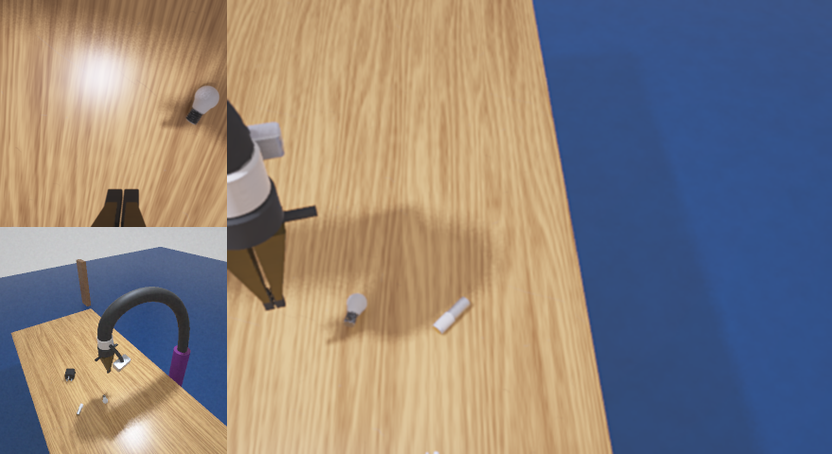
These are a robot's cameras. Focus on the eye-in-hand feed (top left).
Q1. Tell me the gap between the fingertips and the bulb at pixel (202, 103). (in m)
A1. 0.114 meters

